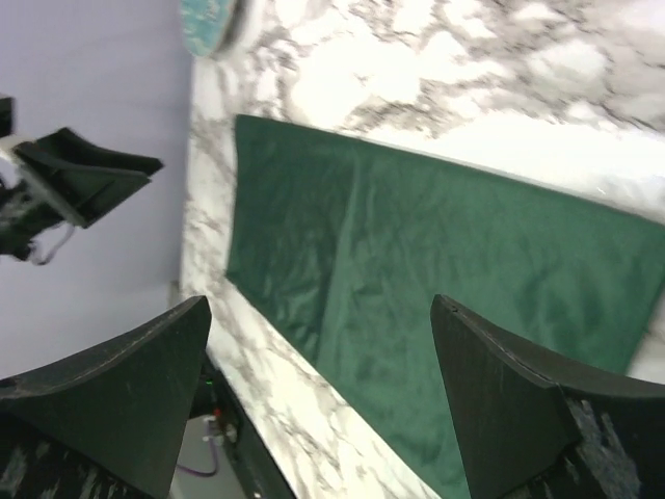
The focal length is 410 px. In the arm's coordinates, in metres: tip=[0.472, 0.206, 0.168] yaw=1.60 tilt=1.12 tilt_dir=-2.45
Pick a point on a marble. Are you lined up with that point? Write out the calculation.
Marble: at (538, 93)
Spot straight below the gripper: (524, 269)
Offset right in the picture: about 0.006 m
Offset up in the picture: about 0.102 m
Picture right, in the arm's axes = (cos(yaw), sin(yaw)) = (cos(1.60), sin(1.60)) = (-0.029, 1.000)
Picture up, in the arm's axes = (-sin(yaw), cos(yaw)) = (-1.000, -0.029)
Move = offset right * picture right + offset up * picture up = 0.006 * (-0.029, 1.000) + 0.102 * (-1.000, -0.029) = (-0.102, 0.003) m
Target = tip + move = (0.472, 0.206) + (-0.102, 0.003) = (0.370, 0.209) m
Distance to move = sqrt((-0.102)^2 + 0.003^2) = 0.102 m
Lined up (within 0.02 m)? 0.102 >= 0.02, so no
